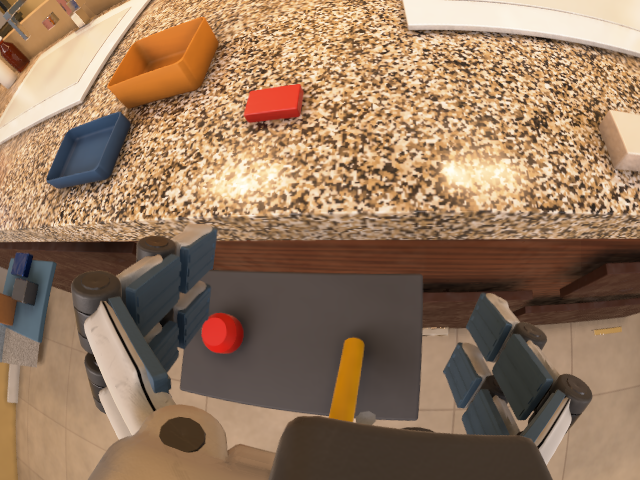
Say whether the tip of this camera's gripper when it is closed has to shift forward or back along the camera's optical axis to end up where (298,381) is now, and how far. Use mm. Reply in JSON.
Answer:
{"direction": "forward", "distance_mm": 44}

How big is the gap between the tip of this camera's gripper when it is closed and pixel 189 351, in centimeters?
12.9

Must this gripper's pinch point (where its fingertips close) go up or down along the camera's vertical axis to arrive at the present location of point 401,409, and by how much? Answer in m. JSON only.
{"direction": "down", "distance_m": 0.067}

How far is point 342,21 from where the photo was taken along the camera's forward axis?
1.148 feet

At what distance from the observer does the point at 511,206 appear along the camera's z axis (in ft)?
0.748

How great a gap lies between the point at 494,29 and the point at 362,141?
0.224 m

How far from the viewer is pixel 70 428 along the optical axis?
3.901ft

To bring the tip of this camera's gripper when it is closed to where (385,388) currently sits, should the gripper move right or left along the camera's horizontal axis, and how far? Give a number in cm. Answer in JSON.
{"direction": "right", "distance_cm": 2.9}

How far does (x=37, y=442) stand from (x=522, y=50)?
253.2cm

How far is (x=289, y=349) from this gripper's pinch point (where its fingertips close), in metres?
0.070

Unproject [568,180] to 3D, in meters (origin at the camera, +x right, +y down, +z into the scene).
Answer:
(0.209, -0.050, 0.223)

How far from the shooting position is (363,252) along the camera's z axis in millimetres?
468

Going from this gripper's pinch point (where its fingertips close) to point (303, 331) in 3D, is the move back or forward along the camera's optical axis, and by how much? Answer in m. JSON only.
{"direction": "forward", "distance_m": 0.054}

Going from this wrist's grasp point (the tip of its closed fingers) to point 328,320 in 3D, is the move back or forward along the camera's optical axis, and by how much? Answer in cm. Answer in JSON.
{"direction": "forward", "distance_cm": 5.3}

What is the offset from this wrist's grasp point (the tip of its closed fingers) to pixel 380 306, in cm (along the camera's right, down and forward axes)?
(2.7, 0.9, 5.0)

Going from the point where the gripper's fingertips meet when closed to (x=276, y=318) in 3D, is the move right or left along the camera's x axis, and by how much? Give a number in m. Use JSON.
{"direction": "left", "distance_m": 0.037}

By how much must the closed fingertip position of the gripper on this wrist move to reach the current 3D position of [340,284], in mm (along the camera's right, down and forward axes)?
(3, -3, 60)

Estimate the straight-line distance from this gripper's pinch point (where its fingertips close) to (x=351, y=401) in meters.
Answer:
0.048

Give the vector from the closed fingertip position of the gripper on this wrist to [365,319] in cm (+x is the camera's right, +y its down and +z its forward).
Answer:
(1.8, 1.7, 4.9)

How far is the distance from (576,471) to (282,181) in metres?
1.370
